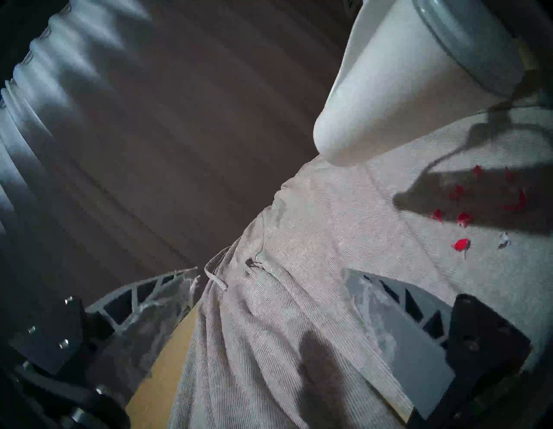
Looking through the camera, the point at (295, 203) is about 37.5 centimeters away.
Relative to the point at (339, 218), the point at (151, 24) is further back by 72.3 centimeters.
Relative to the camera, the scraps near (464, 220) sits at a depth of 10.2 centimeters.
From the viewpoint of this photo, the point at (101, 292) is 103.5 centimeters away.
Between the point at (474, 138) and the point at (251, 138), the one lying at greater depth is the point at (251, 138).
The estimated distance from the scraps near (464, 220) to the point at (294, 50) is 129.5 centimeters.
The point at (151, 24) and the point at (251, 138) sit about 90.7 centimeters from each other.
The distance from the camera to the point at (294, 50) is 104.6 centimeters.
